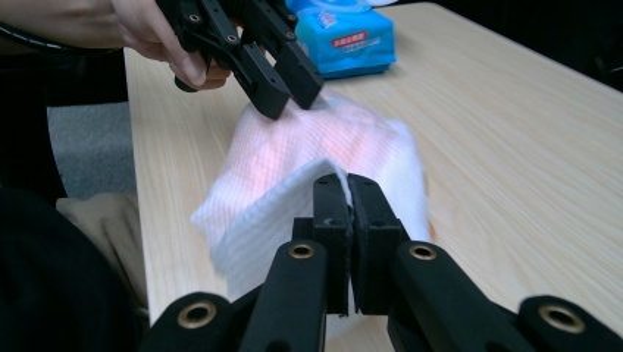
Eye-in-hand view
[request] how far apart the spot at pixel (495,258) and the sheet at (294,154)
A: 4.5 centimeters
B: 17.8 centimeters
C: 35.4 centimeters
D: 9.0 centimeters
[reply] B
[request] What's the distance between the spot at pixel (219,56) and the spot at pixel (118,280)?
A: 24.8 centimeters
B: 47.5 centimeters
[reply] A
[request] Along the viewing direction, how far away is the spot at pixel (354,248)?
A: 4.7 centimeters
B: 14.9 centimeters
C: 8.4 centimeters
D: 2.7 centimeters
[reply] C
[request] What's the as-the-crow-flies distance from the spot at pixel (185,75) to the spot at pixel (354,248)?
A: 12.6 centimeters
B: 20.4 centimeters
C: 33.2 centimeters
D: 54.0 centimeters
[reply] B
